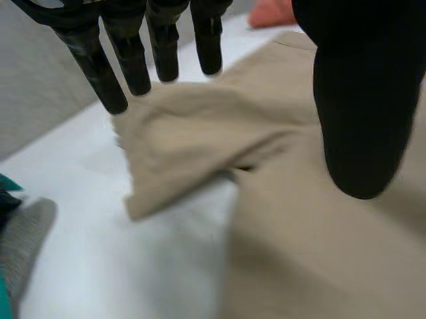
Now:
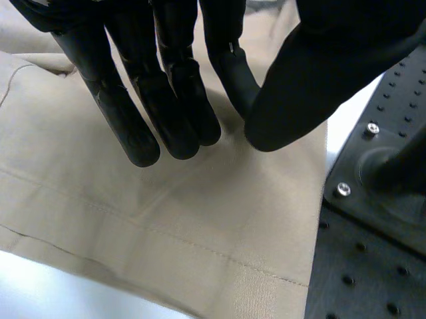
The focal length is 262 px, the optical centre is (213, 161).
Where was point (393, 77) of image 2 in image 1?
out of view
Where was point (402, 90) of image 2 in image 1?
out of view
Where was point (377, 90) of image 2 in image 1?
out of view
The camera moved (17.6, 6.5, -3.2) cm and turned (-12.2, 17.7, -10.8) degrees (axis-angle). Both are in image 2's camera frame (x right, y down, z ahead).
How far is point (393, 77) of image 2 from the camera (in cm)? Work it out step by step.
In image 1: out of view, so can't triangulate
Estimated depth ≈ 27.7 cm
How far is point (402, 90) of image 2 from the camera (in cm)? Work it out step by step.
In image 1: out of view, so can't triangulate
Estimated depth ≈ 26.7 cm
